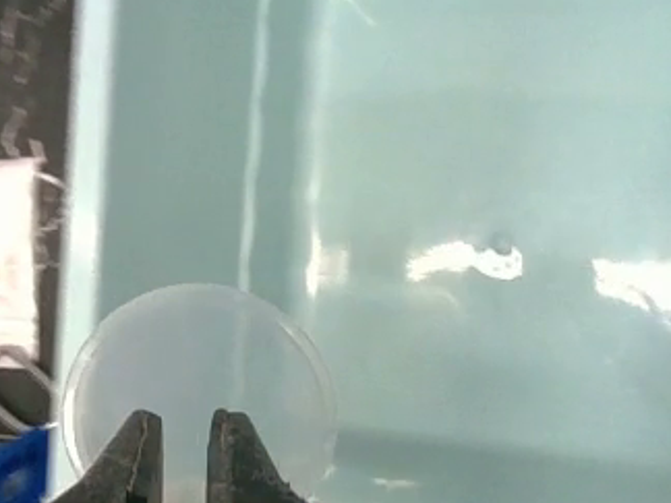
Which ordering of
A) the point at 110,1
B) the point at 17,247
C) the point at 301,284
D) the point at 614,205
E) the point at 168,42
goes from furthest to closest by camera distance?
1. the point at 17,247
2. the point at 301,284
3. the point at 614,205
4. the point at 168,42
5. the point at 110,1

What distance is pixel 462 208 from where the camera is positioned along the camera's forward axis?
0.35 meters

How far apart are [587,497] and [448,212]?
0.392ft

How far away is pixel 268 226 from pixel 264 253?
0.034ft

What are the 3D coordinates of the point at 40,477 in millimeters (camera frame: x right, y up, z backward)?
(-129, -98, -374)

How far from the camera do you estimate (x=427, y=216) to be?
14.07 inches

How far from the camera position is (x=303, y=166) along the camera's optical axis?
1.193ft

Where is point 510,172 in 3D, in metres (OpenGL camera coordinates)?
(0.064, 0.029, -0.351)

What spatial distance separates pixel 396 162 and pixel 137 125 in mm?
134

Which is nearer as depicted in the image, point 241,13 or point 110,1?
point 110,1

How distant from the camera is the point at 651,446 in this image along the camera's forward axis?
337 millimetres

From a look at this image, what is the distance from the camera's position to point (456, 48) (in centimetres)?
35.7

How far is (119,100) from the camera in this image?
0.24 m

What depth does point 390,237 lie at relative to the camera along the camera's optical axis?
360 mm

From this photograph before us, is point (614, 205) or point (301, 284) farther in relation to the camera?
point (301, 284)

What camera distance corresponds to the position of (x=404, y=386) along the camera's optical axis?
357mm

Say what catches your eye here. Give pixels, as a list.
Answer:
- clear funnel (193, 367)

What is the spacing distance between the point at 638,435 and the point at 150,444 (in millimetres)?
260
